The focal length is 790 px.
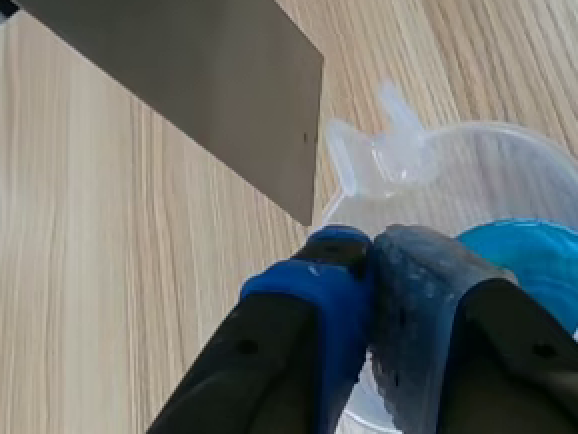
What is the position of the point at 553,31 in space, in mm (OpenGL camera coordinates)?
(111, 78, -335)

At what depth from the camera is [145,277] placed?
1.379ft

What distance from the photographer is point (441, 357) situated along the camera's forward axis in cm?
10.5

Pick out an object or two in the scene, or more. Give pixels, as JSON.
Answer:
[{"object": "beaker", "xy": [531, 261]}]

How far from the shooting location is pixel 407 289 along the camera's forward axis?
0.375 feet

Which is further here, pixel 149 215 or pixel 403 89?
pixel 149 215

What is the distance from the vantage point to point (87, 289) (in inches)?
17.53

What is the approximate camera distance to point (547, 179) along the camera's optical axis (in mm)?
228

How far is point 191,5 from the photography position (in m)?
0.14

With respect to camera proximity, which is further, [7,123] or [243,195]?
[7,123]

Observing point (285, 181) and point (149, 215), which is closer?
point (285, 181)

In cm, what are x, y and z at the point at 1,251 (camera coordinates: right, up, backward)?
(-18.8, -2.3, -51.5)

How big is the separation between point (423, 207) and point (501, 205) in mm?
26

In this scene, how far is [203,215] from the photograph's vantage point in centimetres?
41.5

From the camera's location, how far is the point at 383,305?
0.12m

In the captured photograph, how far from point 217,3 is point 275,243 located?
0.761 ft

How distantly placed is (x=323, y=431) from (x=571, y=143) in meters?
0.23

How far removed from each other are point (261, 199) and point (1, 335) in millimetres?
199
